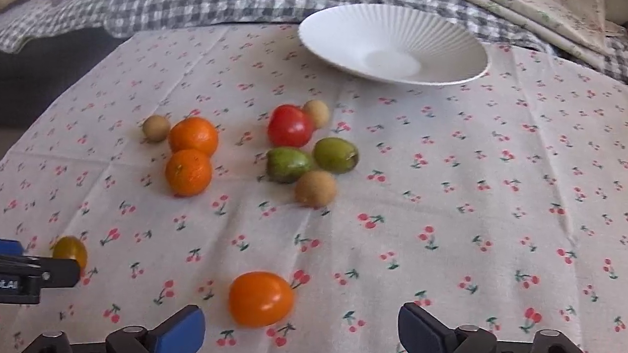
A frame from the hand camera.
1. Assuming the orange tomato @ (259, 297) and the red tomato @ (290, 127) were identical in real size, which would cover fewer pixels, the orange tomato @ (259, 297) or the red tomato @ (290, 127)?
The red tomato.
2. Suppose a sheet of paper hides the photo's left half. Would most of the flowery cloth @ (516, 201) be hidden?
No.
3. Dragging the flowery cloth @ (516, 201) to the right in the image: away from the centre or toward the centre?
Away from the centre.
